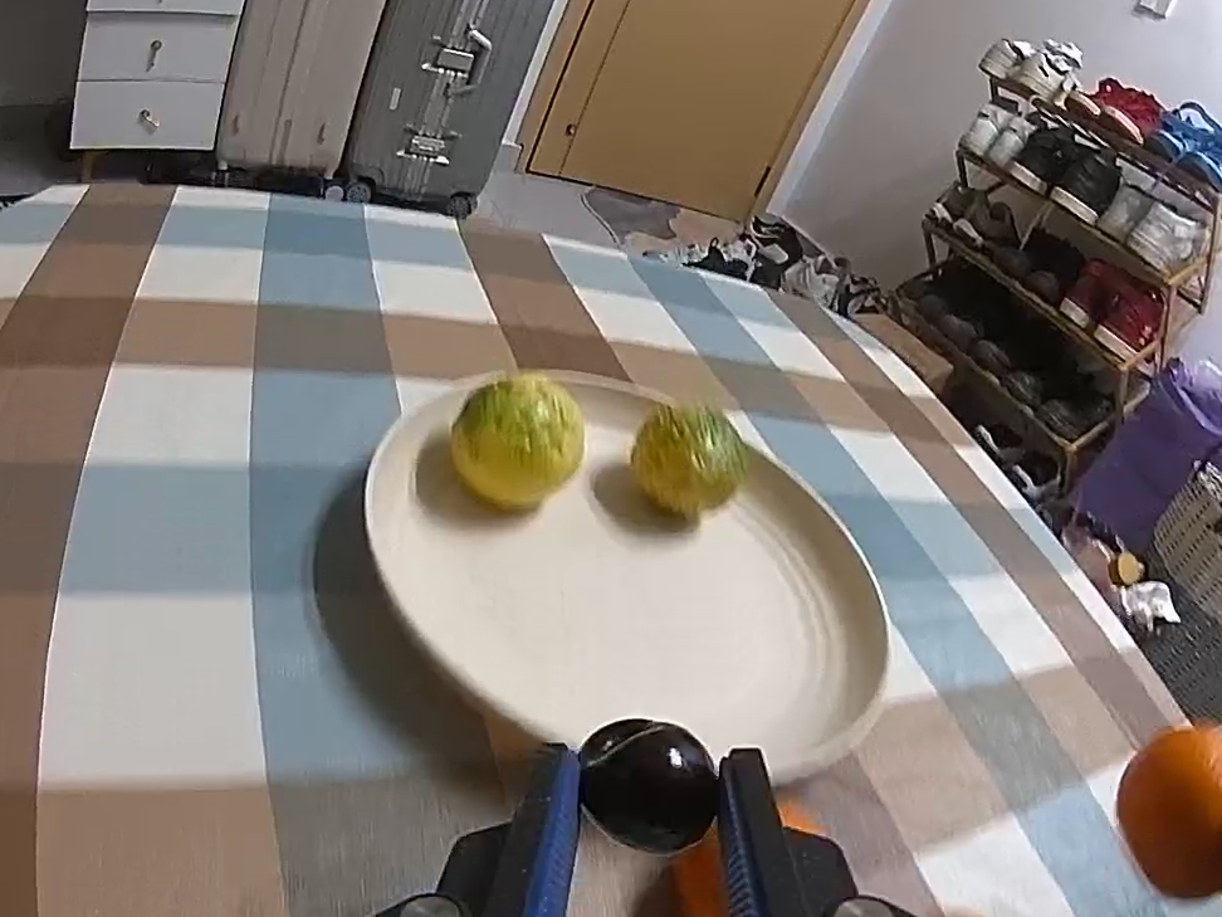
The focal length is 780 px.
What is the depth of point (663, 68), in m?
2.303
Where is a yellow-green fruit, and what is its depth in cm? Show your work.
Location: (517, 435)
Opposite edges: (517, 376), (517, 508)
Apparent size = 508 - 376 = 132 px
Actual size ≈ 5.2 cm
Distance = focal length * actual size / apparent size = 780 * 5.2 / 132 = 30.7 cm
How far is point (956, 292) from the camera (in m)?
1.979
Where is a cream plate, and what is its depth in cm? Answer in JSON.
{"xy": [587, 611], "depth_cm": 29.3}
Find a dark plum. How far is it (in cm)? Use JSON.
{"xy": [650, 776], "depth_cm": 12.5}
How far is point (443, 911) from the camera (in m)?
0.080
